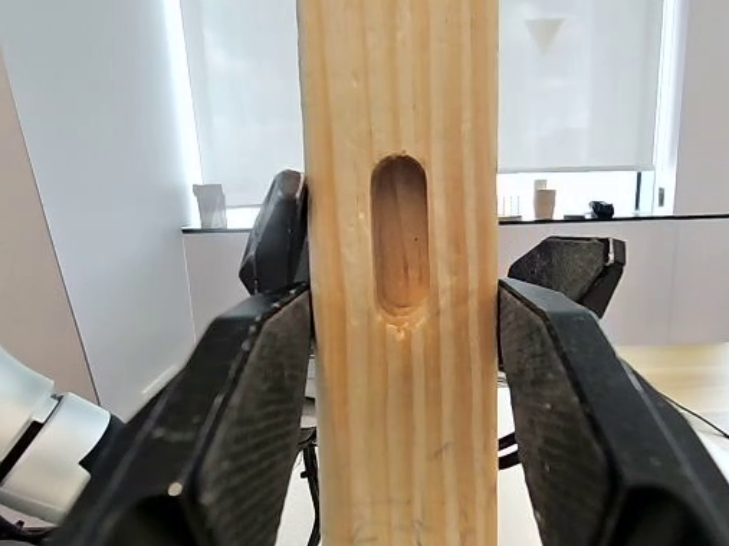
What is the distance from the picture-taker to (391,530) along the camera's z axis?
0.334 ft

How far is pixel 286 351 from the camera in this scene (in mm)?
82

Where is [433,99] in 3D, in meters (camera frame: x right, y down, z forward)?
(0.014, -0.036, 0.090)

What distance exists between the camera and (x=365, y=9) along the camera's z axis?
8.9 cm

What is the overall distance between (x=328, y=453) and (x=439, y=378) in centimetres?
3.1

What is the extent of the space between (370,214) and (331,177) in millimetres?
11

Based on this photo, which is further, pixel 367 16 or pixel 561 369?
pixel 367 16

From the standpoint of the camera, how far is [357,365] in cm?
9.6

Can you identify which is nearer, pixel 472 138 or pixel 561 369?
pixel 561 369

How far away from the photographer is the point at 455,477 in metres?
0.10

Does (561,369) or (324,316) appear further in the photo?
(324,316)

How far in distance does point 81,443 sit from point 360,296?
294 millimetres

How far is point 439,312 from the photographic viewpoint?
0.09 metres

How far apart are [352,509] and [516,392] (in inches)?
1.93

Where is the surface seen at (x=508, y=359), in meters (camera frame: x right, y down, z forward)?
(0.030, 0.018, 0.088)

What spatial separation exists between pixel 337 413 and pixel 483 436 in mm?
34

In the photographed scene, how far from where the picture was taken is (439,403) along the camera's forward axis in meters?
0.10

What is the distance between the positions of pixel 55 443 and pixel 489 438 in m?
0.30

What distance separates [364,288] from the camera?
0.308 ft

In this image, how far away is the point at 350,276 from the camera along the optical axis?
0.09 metres

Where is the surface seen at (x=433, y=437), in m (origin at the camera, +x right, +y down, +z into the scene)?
(0.016, 0.037, 0.097)
